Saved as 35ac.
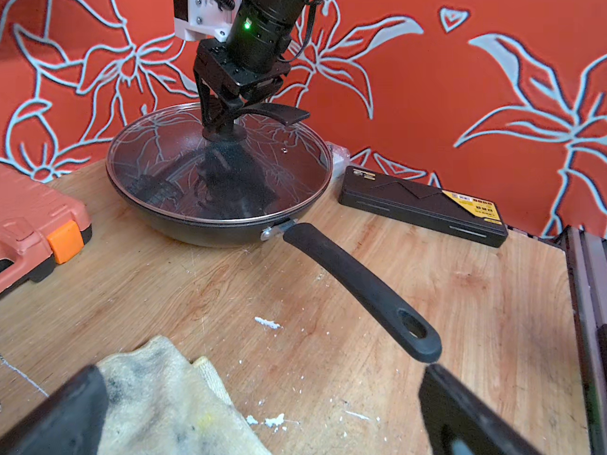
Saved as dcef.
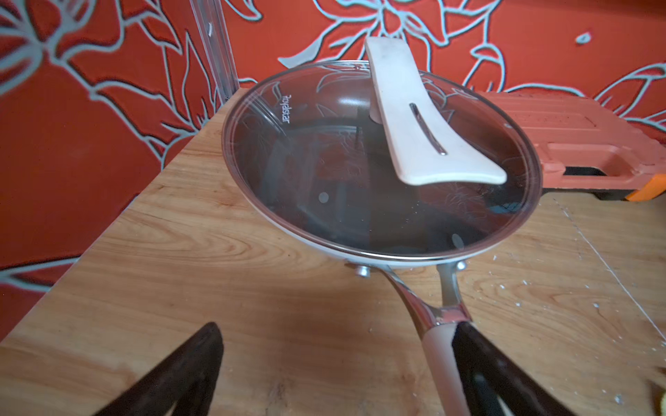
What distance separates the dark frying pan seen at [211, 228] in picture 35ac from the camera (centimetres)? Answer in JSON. {"value_cm": 32.7}
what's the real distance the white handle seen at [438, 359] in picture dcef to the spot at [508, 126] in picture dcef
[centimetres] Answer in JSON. {"value_cm": 24.7}
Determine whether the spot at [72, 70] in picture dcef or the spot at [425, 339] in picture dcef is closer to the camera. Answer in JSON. {"value": "spot at [425, 339] in picture dcef"}
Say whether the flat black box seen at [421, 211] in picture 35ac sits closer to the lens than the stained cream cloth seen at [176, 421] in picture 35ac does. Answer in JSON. {"value": false}
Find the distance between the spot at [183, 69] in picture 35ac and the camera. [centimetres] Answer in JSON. {"value_cm": 64.2}
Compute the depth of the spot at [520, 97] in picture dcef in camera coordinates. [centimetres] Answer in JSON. {"value_cm": 37.8}
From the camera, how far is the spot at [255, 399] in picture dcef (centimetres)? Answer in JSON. {"value_cm": 17.0}
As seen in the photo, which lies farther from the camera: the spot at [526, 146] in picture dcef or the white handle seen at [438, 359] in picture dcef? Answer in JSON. {"value": "spot at [526, 146] in picture dcef"}
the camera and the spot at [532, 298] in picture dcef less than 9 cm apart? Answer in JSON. {"value": false}
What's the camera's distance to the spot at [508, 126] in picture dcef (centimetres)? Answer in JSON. {"value_cm": 25.5}
